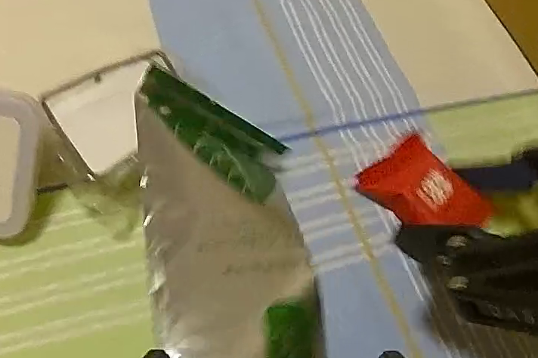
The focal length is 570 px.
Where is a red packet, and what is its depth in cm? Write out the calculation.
Pixel: (410, 183)
Edge pixels: (400, 220), (449, 168)
Span in the image = √((449 - 400)² + (220 - 168)²) = 71 px
Physical span ≈ 3.8 cm
Distance = focal length · physical span / span in the image = 570 · 3.8 / 71 = 30.5 cm
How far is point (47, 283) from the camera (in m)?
0.241
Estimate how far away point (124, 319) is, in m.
0.242
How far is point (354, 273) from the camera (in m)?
0.276
